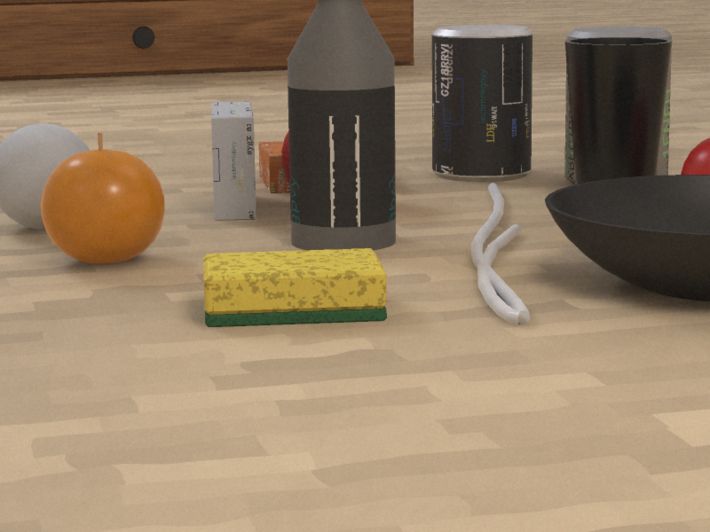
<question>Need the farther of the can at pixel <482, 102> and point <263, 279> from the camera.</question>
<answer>The can at pixel <482, 102></answer>
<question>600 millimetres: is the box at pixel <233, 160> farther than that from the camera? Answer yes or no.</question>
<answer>Yes</answer>
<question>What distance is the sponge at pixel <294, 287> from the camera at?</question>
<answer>Around 773 millimetres</answer>
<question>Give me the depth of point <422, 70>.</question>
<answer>Around 2069 millimetres</answer>
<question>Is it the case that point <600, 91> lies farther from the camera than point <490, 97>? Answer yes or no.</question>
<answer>No</answer>
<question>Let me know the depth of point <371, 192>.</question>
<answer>Around 941 millimetres</answer>
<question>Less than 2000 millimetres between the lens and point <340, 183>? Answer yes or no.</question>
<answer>Yes</answer>
